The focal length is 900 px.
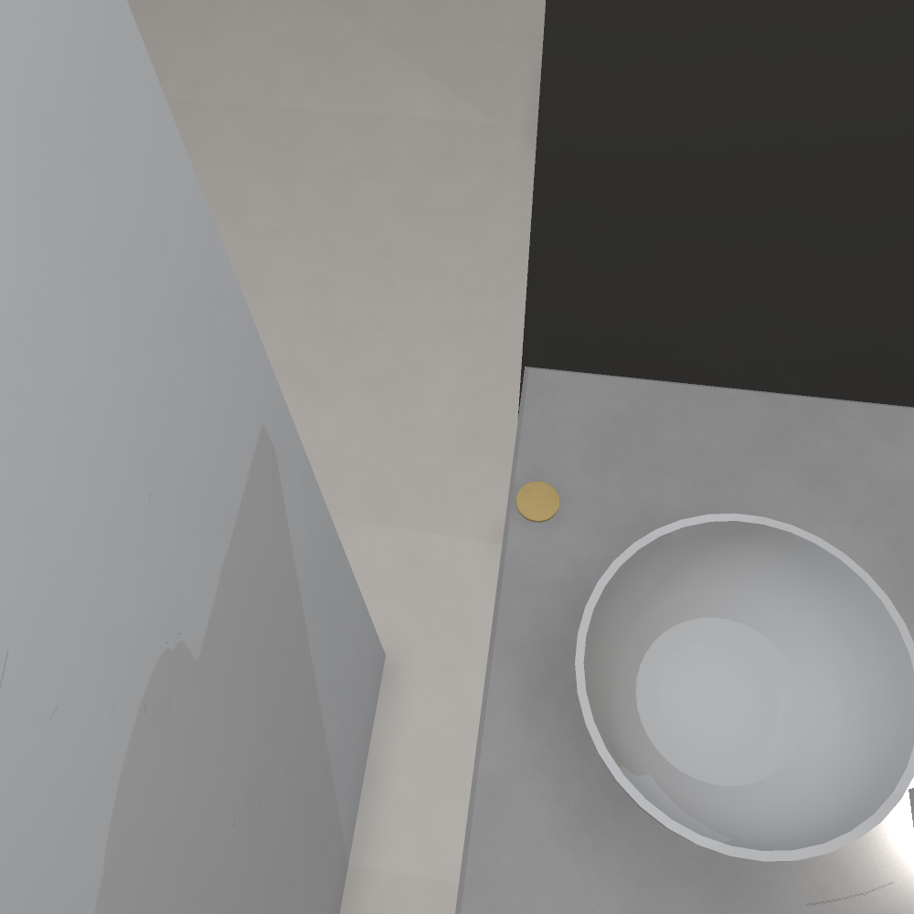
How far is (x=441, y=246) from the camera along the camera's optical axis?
127.7 centimetres

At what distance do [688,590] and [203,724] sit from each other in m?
0.24

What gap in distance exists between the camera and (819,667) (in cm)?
34.1

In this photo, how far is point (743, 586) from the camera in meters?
0.35

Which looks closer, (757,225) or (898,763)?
(898,763)

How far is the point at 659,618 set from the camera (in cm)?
35.3

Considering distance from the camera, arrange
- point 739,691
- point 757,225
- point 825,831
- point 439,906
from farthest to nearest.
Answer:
point 439,906
point 757,225
point 739,691
point 825,831

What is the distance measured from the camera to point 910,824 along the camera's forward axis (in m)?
0.33

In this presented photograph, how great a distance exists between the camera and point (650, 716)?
0.34 m

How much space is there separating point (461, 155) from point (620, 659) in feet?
3.75

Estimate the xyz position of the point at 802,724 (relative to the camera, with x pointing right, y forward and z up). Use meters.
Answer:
(0.130, 0.337, -0.100)

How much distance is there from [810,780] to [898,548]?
0.357 feet

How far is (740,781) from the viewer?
0.33 m

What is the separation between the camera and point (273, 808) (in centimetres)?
58.5

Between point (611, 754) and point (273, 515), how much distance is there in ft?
0.86

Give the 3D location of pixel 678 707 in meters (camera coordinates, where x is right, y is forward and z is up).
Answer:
(0.085, 0.342, -0.096)

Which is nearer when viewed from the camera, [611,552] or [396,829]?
[611,552]
